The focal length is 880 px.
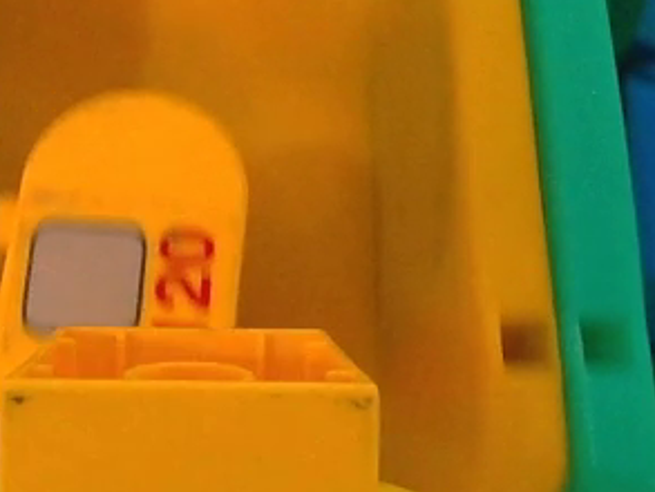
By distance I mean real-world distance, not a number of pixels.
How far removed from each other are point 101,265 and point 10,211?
0.75 inches

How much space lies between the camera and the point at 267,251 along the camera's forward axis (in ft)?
0.654

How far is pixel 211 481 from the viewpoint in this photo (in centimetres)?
6.8

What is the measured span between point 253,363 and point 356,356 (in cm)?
10.3

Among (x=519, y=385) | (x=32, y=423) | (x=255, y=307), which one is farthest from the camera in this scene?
(x=255, y=307)

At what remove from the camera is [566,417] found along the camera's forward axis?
12.0 centimetres

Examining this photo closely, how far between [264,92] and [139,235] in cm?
7.9

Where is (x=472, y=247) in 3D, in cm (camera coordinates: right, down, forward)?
(2.0, 0.0, 12.7)

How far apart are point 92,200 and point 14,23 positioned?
0.087 metres

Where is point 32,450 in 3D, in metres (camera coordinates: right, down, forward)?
(-0.023, 0.016, 0.067)

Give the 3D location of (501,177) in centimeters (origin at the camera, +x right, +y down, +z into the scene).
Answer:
(2.4, -1.0, 12.9)

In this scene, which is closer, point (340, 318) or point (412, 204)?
point (412, 204)

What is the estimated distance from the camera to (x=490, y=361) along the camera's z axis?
0.401ft

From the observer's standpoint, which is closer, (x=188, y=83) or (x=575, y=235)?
(x=575, y=235)

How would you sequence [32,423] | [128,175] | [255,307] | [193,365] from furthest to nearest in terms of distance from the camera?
[255,307]
[128,175]
[193,365]
[32,423]

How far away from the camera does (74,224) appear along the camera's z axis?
139mm

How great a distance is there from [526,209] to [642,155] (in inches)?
1.14

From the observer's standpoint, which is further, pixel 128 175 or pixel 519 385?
pixel 128 175

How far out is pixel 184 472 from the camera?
0.068 metres

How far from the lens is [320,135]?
208 mm

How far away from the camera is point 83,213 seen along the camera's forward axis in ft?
0.458

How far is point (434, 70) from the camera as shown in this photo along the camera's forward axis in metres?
0.148
